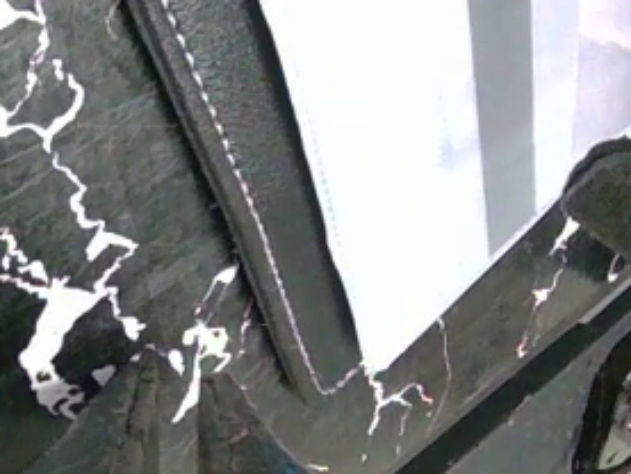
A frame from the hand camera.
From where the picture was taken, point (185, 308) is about 14.7 cm away.
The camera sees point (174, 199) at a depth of 13.3 cm.
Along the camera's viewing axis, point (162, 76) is 11.7 cm out.
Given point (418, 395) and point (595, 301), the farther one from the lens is point (595, 301).
